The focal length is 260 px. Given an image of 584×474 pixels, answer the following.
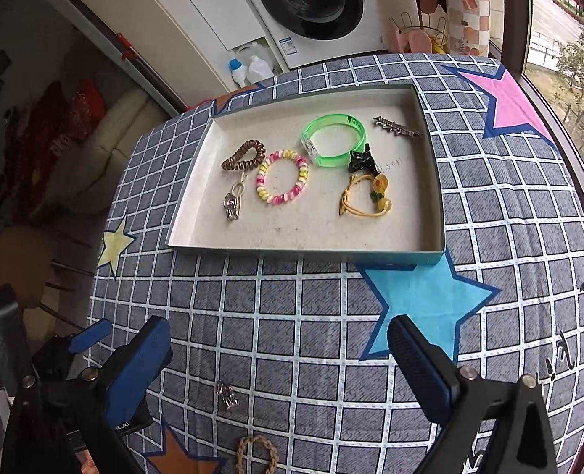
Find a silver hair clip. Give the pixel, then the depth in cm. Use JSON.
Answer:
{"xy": [396, 127], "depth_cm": 25.8}

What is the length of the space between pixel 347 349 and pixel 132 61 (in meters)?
1.331

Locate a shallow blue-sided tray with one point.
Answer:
[306,249]

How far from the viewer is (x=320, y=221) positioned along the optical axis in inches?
10.05

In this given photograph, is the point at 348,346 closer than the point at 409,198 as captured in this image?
Yes

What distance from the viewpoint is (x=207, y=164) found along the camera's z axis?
0.345 m

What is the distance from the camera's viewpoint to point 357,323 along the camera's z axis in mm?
210

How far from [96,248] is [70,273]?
39.2 cm

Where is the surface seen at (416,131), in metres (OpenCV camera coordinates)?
(0.140, -0.119, 0.248)

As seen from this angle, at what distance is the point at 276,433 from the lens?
0.628 ft

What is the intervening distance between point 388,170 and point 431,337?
16.7cm

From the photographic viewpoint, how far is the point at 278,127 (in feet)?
1.084

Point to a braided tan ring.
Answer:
[256,459]

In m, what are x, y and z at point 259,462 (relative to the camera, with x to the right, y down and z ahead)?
(-0.028, 0.223, 0.181)

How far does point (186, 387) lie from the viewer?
239 mm

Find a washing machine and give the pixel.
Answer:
(312, 0)

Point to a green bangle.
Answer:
(334,139)

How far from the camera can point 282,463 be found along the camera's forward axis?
17.6 cm

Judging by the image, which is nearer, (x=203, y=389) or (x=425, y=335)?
(x=425, y=335)

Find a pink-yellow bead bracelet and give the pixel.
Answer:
(281, 176)

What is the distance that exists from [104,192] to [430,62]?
4.760 ft

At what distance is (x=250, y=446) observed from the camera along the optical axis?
19.2 centimetres

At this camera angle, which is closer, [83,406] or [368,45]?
[83,406]
